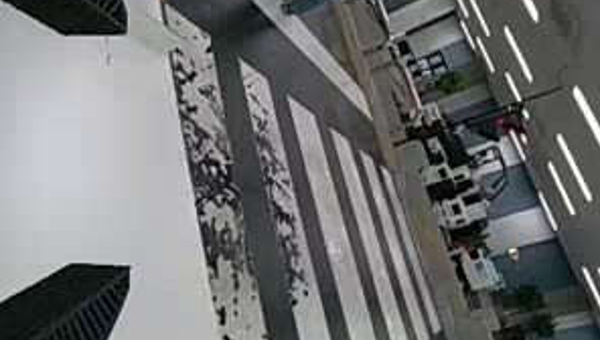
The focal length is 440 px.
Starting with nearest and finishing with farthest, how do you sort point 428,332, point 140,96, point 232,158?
point 140,96 → point 232,158 → point 428,332

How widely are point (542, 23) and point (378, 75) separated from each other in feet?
8.967

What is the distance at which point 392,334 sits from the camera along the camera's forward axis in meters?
3.891

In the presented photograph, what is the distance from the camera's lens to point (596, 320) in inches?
470.71

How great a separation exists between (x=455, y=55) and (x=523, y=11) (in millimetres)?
8102

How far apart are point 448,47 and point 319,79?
11408mm

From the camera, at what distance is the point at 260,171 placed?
2.665m

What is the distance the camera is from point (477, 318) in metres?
6.051

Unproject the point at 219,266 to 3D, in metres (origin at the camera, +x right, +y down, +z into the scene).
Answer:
(-0.356, 0.425, 1.969)

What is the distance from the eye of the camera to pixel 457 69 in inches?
571.79

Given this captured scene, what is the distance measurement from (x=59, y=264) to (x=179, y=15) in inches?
88.33

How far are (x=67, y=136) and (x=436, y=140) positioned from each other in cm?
918.2

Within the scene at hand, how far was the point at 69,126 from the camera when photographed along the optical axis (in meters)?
0.503

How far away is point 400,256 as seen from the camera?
5.236m

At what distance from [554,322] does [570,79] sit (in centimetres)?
928.0

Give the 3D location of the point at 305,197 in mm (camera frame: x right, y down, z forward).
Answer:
(34, 192, 3183)

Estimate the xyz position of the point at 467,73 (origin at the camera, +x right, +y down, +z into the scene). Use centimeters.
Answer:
(547.1, -317.3, 1436.9)

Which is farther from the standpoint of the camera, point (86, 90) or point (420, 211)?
point (420, 211)

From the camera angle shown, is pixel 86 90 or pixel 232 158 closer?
pixel 86 90

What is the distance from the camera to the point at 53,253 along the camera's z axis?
0.431 meters

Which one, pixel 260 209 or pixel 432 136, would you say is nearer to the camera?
pixel 260 209

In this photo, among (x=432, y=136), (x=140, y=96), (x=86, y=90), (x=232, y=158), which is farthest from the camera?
(x=432, y=136)

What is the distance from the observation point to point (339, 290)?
3153mm
